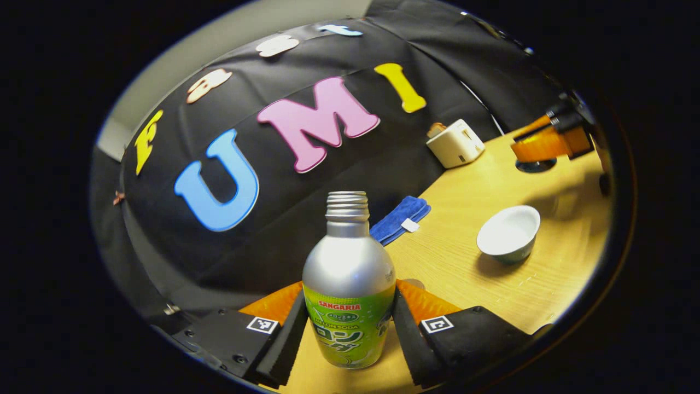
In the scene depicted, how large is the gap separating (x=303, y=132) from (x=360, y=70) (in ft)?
1.375

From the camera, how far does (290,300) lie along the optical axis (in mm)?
95

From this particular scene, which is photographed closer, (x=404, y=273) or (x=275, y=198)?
(x=404, y=273)

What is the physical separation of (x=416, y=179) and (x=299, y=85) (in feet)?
1.991

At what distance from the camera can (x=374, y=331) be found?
87mm

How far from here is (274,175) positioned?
499 millimetres

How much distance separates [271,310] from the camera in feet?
0.260

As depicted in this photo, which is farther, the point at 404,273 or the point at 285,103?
the point at 285,103

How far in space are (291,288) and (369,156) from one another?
54.6 cm

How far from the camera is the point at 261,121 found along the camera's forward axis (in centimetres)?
47.0

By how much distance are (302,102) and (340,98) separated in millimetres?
138

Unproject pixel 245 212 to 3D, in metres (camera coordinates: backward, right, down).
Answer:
(-0.475, -0.325, 0.045)

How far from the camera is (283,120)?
1.603ft

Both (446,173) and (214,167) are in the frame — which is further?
(446,173)

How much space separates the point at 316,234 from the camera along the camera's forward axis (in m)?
0.547

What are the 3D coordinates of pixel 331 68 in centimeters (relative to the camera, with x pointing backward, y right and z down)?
(-51.7, -7.4, -60.6)

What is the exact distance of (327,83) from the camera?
51.5 cm
